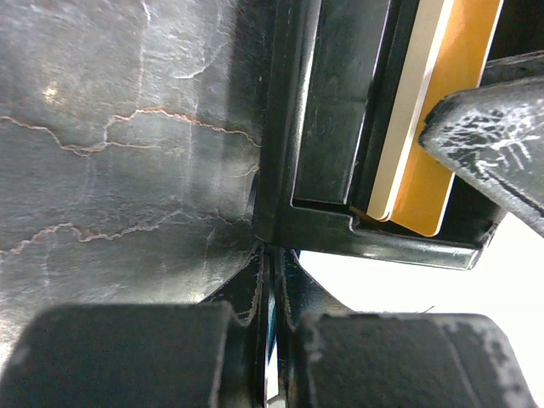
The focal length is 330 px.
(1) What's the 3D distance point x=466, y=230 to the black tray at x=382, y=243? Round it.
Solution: approx. 1 inch
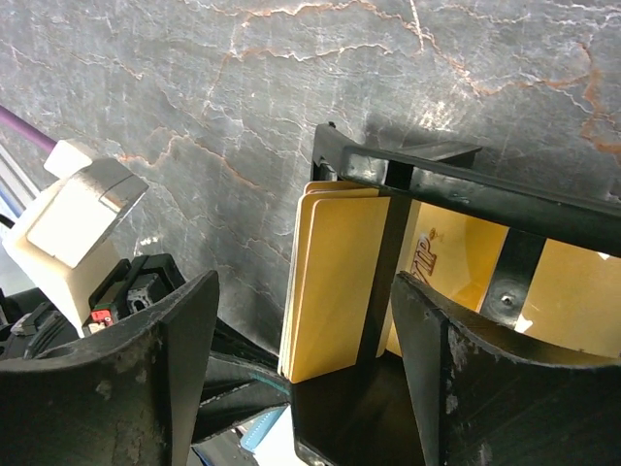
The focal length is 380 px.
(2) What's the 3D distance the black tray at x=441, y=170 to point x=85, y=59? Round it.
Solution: approx. 12 inches
